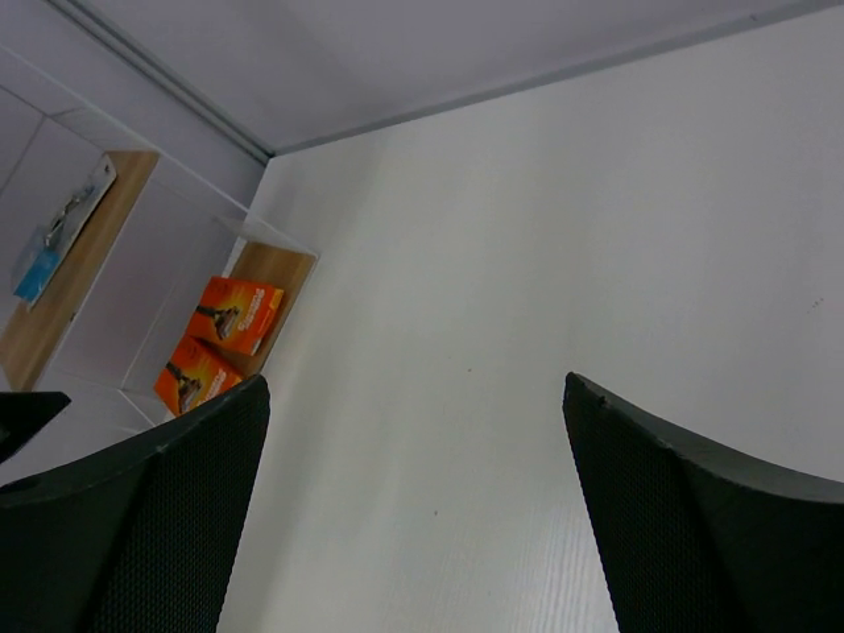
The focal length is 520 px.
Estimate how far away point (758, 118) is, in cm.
43.9
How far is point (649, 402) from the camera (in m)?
0.399
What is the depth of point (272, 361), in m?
0.703
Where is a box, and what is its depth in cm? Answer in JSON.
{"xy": [232, 317], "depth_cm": 73.8}
